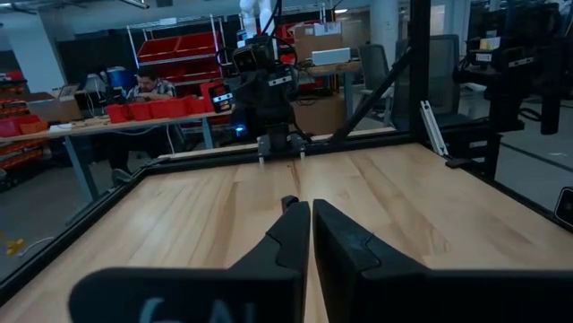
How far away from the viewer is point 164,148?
98.04 inches

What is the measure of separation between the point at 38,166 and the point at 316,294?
4990mm

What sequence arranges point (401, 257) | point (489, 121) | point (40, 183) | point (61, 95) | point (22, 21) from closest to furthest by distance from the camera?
point (401, 257) → point (489, 121) → point (61, 95) → point (40, 183) → point (22, 21)

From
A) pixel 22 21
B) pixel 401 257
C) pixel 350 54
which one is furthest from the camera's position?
pixel 22 21

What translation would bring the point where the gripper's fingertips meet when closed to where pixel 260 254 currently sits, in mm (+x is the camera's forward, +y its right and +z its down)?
(-45, -16, 1)

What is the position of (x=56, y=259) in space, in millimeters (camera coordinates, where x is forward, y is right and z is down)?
(447, -362, 148)

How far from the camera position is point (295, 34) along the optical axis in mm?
2438

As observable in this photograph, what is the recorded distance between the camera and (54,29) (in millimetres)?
4252

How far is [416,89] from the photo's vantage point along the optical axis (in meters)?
0.720

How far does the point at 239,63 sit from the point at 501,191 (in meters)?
0.530

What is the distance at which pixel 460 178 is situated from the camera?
539 mm

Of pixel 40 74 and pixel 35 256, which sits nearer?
pixel 35 256

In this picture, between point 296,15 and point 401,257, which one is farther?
point 296,15

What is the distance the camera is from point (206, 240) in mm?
452

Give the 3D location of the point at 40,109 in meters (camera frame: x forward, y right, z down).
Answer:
(2.445, -2.114, -0.471)

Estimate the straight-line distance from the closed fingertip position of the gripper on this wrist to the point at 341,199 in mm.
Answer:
424

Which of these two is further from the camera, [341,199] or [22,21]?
[22,21]

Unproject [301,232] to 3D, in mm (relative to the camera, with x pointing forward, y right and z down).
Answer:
(77, 3, 18)

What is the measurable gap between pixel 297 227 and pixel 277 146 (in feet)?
2.257

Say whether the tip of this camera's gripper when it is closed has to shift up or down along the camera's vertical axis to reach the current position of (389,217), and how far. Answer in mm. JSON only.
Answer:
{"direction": "down", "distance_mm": 63}

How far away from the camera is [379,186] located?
0.556 metres

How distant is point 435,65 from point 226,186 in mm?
2047

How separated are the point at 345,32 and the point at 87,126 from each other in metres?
2.178

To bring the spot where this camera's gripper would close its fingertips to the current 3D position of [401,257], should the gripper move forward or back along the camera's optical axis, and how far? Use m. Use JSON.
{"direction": "back", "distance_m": 0.045}

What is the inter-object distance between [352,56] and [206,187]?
6.343ft

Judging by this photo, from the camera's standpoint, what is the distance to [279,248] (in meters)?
0.067

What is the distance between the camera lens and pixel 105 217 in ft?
1.860
